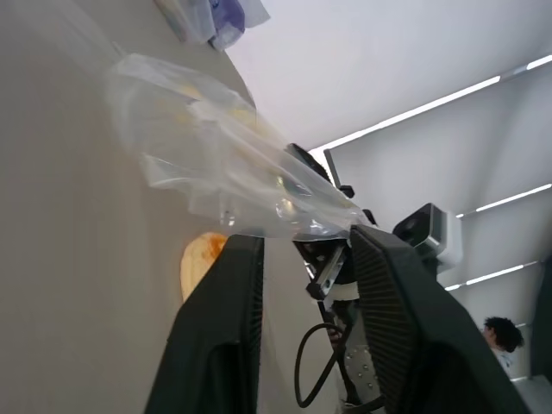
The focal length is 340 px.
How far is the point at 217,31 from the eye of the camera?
65.2 centimetres

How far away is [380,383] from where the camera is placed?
80mm

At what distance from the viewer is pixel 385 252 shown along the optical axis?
0.261 feet

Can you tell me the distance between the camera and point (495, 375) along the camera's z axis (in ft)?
0.213

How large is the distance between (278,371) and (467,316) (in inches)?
12.54

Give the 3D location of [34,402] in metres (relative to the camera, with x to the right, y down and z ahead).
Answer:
(-0.088, 0.071, 0.126)

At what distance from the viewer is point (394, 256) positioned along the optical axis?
78 millimetres

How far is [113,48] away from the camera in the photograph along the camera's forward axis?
0.276 meters

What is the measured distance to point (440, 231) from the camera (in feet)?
0.748

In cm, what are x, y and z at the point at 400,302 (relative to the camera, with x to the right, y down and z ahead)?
(2.6, 1.9, 6.9)

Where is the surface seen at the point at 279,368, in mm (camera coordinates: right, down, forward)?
(5, 167, 358)

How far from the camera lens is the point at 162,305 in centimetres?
21.9

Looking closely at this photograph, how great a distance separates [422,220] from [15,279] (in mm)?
236

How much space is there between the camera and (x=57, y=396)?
0.440 ft

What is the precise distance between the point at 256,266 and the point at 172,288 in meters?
0.181

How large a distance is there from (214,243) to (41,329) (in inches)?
5.19

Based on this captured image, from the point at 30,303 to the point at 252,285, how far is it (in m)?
0.118

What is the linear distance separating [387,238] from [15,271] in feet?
0.465
